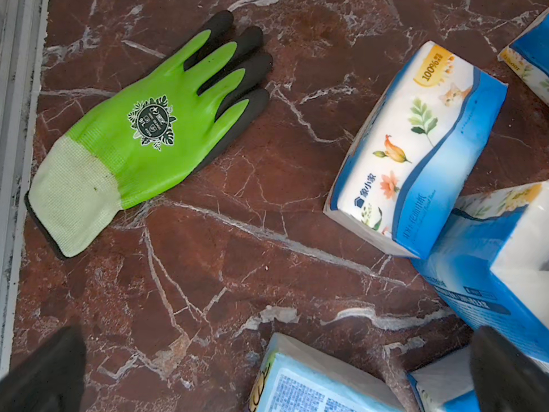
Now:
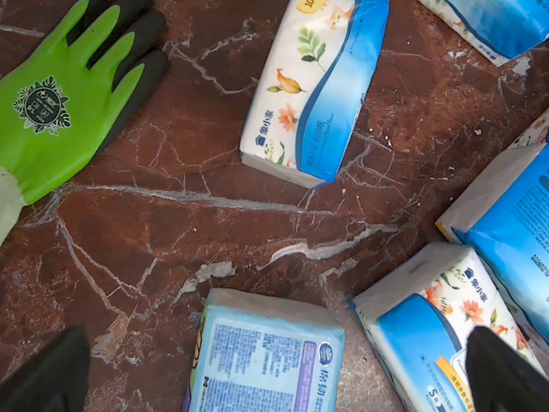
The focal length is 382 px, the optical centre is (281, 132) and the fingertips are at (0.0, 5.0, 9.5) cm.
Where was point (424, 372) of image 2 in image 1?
out of view
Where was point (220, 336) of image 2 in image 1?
[283, 388]
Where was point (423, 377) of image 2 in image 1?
out of view
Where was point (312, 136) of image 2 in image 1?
[411, 208]
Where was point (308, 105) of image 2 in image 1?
[411, 176]
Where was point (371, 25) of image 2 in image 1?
[485, 108]
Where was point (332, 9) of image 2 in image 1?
[449, 86]
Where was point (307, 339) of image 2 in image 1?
out of view
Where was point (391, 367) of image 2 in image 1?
out of view
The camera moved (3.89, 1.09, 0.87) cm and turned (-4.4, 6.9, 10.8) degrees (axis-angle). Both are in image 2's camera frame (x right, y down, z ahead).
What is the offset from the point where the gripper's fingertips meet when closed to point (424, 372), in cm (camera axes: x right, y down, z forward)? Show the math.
Same point in image 1: out of view, so can't triangulate
Depth ≈ 24.8 cm
Right of the camera ≈ 9.3 cm
Down from the camera ≈ 14.6 cm
From the fingertips = (right, down, depth) - fingertips = (9.3, 14.6, 24.8) - (0.0, 5.0, 9.5) = (9.3, 9.6, 15.3) cm
Would closing now pinch that exact spot? no
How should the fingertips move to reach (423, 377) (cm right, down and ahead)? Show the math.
Same point in image 1: out of view, so can't triangulate
Depth ≈ 24.8 cm
Right of the camera ≈ 9.2 cm
Down from the camera ≈ 15.0 cm
From the fingertips = (right, down, depth) - fingertips = (9.2, 15.0, 24.8) - (0.0, 5.0, 9.5) = (9.2, 10.0, 15.3) cm
Would closing now pinch that exact spot? no
